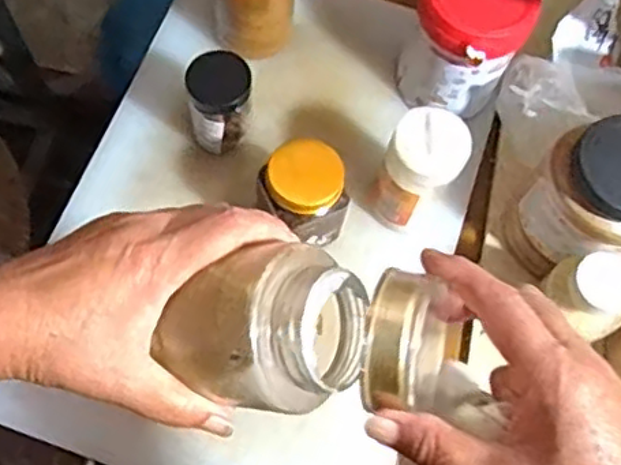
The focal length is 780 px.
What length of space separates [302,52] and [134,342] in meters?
0.483

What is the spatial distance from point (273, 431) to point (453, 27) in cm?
37.3

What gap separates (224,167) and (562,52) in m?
0.324

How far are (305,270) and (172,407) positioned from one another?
0.295 ft

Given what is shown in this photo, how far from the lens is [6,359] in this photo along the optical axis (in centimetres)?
34.3

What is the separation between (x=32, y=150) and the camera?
1.227m

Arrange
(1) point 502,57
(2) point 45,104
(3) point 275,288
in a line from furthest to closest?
(2) point 45,104 > (1) point 502,57 > (3) point 275,288

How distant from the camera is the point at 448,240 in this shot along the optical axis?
732 millimetres

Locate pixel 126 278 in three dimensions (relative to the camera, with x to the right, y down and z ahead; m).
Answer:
(-0.085, 0.021, 0.357)

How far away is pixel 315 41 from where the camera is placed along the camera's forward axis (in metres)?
0.787

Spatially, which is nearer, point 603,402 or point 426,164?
point 603,402

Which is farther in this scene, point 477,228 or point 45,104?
point 45,104

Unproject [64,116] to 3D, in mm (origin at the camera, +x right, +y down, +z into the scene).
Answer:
(-393, -186, 1225)

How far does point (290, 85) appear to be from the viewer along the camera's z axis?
767 millimetres

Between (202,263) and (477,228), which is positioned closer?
(202,263)

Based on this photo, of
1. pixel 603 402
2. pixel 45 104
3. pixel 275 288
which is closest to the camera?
pixel 603 402

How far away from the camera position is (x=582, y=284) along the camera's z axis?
59.9 cm

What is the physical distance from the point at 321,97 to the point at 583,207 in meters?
0.284

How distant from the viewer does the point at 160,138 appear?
2.454 feet

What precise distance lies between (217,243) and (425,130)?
0.304 metres

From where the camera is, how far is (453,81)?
0.707 metres

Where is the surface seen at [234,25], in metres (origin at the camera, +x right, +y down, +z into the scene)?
(-0.073, -0.199, 0.735)

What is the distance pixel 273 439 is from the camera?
65.4cm
